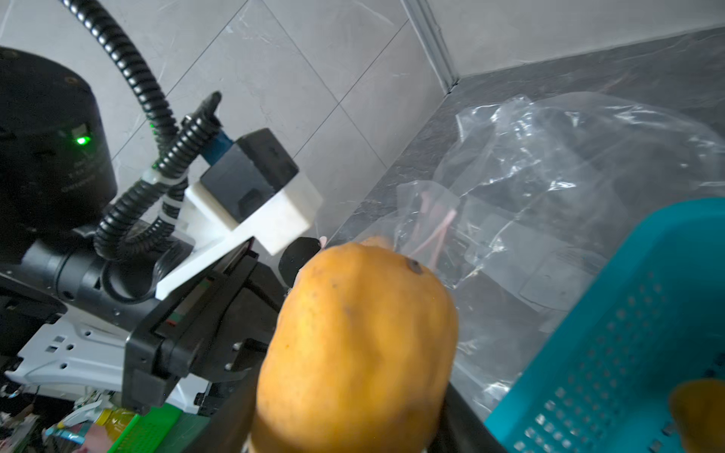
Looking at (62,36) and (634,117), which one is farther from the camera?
(62,36)

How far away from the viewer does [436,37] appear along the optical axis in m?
0.640

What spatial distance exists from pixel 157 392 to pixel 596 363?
10.32 inches

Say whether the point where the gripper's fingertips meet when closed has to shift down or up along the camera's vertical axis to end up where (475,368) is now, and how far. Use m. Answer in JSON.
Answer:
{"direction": "down", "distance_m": 0.094}

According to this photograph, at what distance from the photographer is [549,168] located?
0.942 feet

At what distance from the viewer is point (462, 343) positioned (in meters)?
0.302

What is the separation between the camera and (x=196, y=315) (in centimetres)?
13.2

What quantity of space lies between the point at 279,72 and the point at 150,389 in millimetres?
580

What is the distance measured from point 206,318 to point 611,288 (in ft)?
0.805

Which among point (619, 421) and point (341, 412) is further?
point (619, 421)

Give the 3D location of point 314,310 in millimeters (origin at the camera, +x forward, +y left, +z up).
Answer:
(69, 10, -21)

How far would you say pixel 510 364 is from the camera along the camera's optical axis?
26.0cm

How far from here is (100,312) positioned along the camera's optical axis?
0.469 feet

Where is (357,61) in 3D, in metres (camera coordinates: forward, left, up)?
(0.607, -0.018, 0.369)

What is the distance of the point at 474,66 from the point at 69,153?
75.5cm

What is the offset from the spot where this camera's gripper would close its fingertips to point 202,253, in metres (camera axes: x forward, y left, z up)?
(0.024, 0.069, 0.039)

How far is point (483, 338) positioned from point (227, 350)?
270mm

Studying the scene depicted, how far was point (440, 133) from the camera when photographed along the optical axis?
0.574 m

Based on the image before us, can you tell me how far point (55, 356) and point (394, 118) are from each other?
0.735 meters

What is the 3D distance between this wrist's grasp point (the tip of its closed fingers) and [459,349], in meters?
0.257

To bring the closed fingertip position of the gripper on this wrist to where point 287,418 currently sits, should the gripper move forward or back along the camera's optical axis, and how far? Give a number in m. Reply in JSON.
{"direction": "back", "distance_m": 0.031}

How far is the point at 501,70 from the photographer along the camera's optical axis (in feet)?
1.826

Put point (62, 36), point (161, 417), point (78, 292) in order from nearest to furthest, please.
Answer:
point (78, 292) < point (62, 36) < point (161, 417)

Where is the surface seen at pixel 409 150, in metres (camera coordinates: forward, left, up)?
(0.623, -0.146, 0.176)

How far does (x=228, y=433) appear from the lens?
68mm

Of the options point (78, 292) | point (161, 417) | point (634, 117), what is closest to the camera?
point (78, 292)
